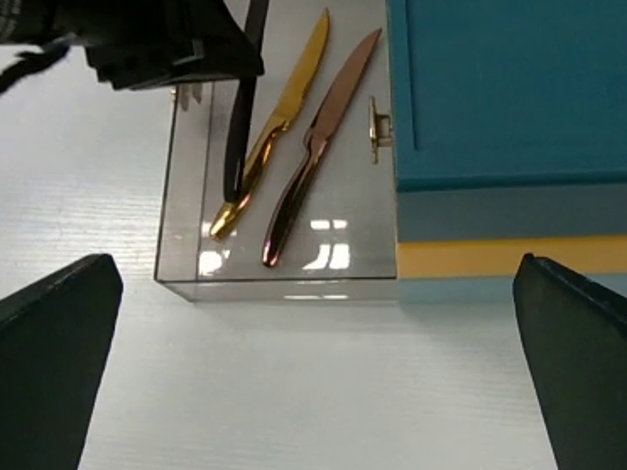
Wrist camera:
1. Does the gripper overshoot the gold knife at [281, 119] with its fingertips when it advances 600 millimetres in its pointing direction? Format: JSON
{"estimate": true}
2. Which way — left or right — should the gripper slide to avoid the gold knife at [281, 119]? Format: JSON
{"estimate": "right"}
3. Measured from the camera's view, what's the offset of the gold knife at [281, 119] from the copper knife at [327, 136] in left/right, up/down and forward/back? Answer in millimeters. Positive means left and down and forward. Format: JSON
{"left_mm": 36, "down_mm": -14, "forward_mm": 11}
